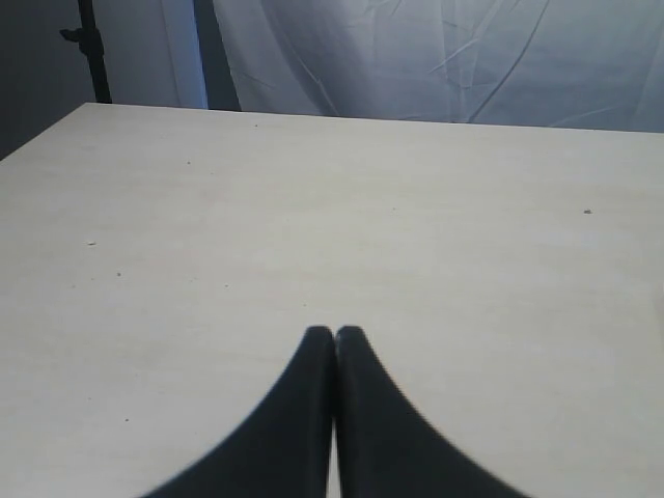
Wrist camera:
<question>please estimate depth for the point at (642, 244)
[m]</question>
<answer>0.451 m</answer>
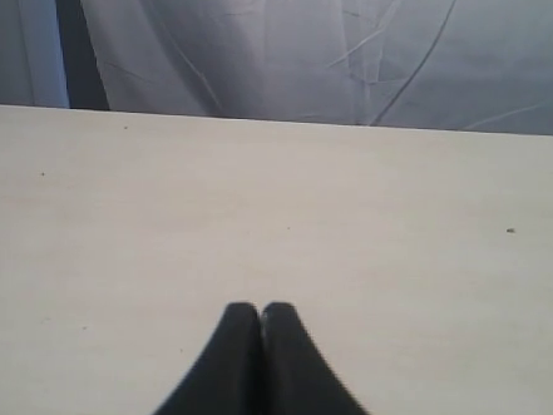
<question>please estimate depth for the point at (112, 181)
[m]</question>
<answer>0.561 m</answer>
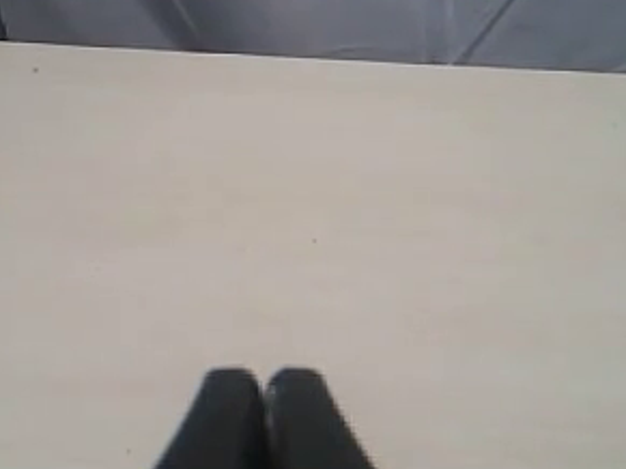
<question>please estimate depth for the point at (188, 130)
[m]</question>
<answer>0.601 m</answer>
